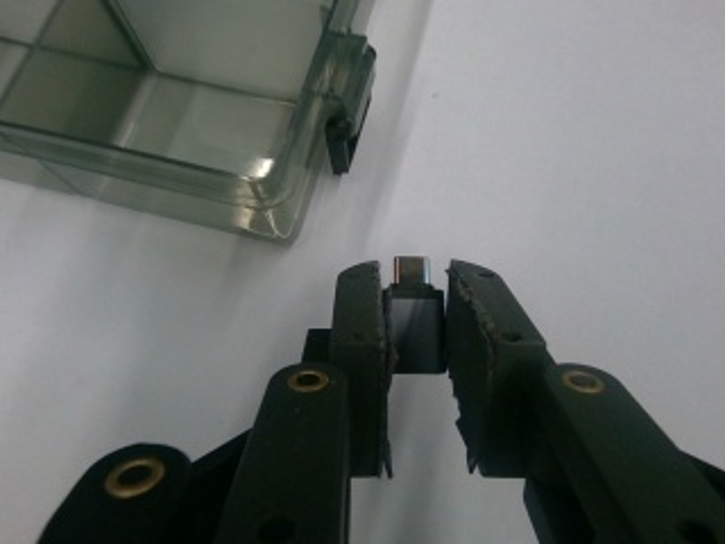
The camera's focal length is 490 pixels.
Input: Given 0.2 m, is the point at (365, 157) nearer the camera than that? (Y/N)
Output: Y
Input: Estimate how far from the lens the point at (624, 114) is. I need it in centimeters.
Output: I'd say 15.7 cm.
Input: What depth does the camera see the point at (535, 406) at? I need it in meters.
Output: I'd say 0.071 m.
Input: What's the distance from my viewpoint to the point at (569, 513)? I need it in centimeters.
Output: Approximately 6.2 cm.
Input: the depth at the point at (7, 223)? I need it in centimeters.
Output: 14.7 cm from the camera.
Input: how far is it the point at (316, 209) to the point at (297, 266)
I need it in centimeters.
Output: roughly 1.8 cm
